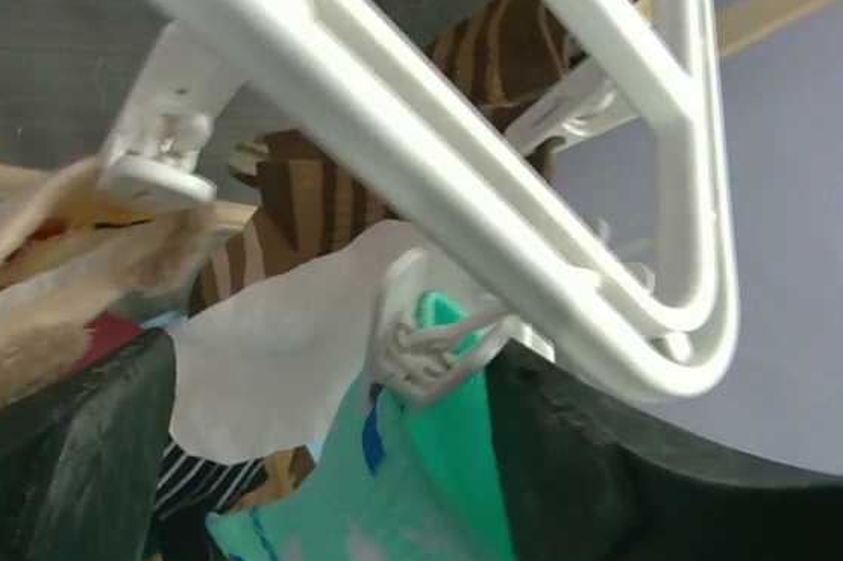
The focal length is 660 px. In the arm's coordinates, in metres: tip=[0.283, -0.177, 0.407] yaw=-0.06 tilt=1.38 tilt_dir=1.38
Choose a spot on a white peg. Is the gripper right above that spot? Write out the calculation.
White peg: at (435, 341)
Where the gripper would land: (327, 345)
Offset right in the image ≈ 0.009 m
Offset up in the image ≈ -0.004 m
Image right, in the arm's axes = (cos(yaw), sin(yaw)) = (cos(-0.06), sin(-0.06)) = (0.998, -0.060)
Image up, in the arm's axes = (-sin(yaw), cos(yaw)) = (0.060, 0.998)
Move = offset right · image right + offset up · image up = 0.009 · (0.998, -0.060) + (-0.004) · (0.060, 0.998) = (0.009, -0.005) m
Target = tip + move = (0.283, -0.177) + (0.009, -0.005) = (0.292, -0.182) m
Length of the move = √(0.009² + (-0.005)²) = 0.010 m
Lined up (within 0.02 m)? 0.010 < 0.02, so yes
